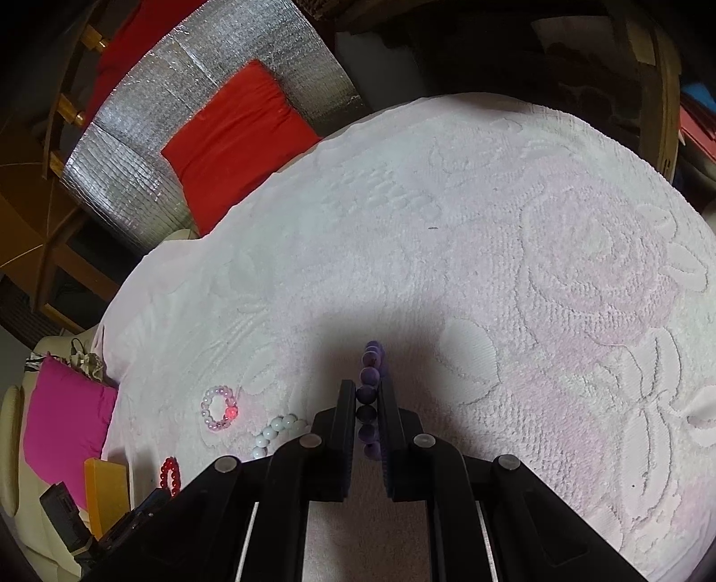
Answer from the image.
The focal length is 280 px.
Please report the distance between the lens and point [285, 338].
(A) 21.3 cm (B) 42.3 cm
(A) 21.3 cm
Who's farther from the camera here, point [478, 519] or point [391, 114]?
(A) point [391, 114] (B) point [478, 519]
(A) point [391, 114]
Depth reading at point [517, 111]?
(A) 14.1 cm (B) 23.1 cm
(B) 23.1 cm
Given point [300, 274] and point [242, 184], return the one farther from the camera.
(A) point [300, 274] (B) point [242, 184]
(B) point [242, 184]
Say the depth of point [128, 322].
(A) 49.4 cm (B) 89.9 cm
(A) 49.4 cm
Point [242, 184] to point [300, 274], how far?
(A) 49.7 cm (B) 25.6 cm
(A) 49.7 cm
